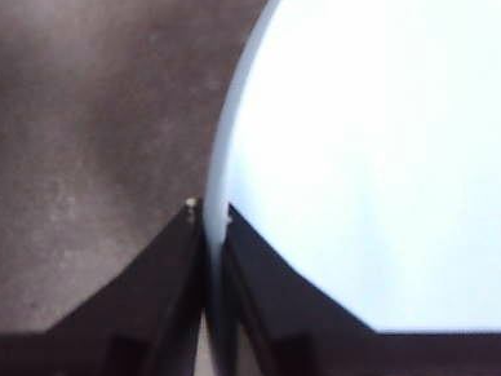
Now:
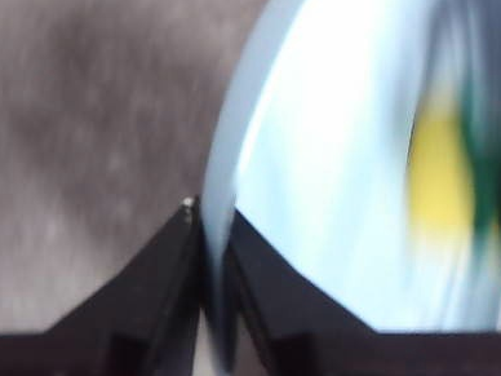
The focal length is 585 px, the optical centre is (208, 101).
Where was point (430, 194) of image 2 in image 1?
out of view
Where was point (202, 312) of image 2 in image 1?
on the gripper
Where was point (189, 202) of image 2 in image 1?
on the gripper
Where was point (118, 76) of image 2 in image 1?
hidden
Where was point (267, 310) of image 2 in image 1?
on the gripper
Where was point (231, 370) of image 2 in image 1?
on the gripper
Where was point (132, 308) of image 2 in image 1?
on the gripper
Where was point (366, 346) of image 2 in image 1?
on the gripper
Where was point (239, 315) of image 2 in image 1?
on the gripper
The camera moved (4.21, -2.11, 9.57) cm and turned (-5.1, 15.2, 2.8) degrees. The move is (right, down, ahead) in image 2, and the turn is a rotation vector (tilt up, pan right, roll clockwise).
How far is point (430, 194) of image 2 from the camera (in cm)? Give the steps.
In image 1: out of view, so can't triangulate
Depth by eye ≈ 19.5 cm
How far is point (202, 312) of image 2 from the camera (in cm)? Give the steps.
In image 1: it moves with the camera, so can't triangulate
Depth by eye ≈ 12.2 cm
